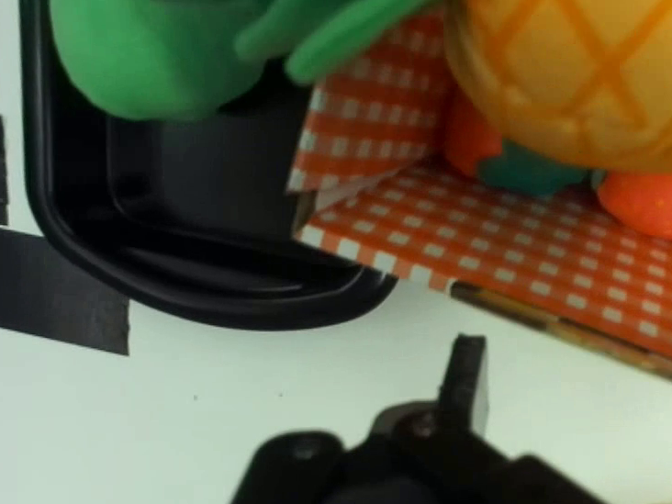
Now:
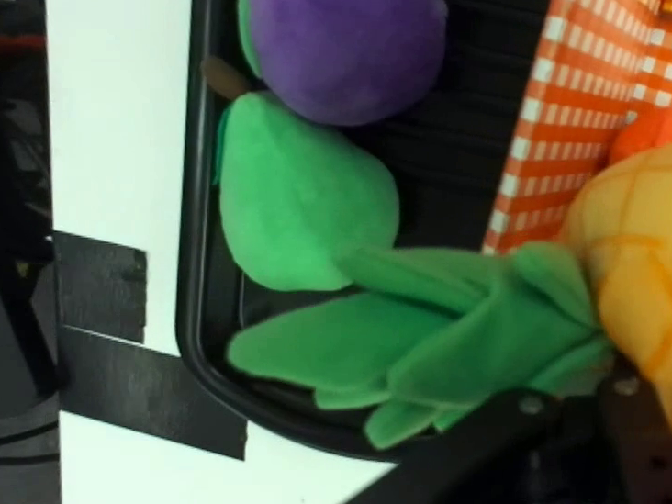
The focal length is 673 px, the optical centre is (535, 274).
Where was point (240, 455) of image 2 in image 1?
[123, 350]
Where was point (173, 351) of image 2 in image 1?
[35, 229]
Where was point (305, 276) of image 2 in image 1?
[147, 86]
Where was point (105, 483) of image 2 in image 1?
out of view
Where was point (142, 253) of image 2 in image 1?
out of view
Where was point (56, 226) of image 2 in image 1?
out of view
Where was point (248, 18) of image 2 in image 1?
out of view
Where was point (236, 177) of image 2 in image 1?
out of view
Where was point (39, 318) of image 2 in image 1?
out of view
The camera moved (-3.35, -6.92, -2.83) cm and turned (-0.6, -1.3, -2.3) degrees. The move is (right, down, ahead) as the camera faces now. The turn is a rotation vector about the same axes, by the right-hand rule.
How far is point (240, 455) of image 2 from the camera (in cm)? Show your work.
Match in image 1: (123, 350)
Lens distortion: small
Corrected for the turn = (123, 350) rotated by (0.6, 1.3, 2.3) degrees = (142, 326)
Shift in y = 326 - 455 = -129 px
Pixels from centre = 326 - 274 = 52 px
Depth = (focal length × move down - pixels from centre × move ahead) / shift = (673 × (-6.92) - 52 × (-2.83)) / (-129) = (-4657.16 - (-147.16)) / (-129) = -4510 / (-129) = 35.0 cm
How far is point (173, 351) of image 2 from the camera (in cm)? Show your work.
Match in image 1: (35, 229)
Lens distortion: small
Corrected for the turn = (35, 229) rotated by (0.6, 1.3, 2.3) degrees = (60, 203)
Shift in y = 203 - 351 = -148 px
Pixels from centre = 203 - 274 = -71 px
Depth = (focal length × move down - pixels from centre × move ahead) / shift = (673 × (-6.92) - (-71) × (-2.83)) / (-148) = (-4657.16 - 200.93) / (-148) = -4858.09 / (-148) = 32.8 cm
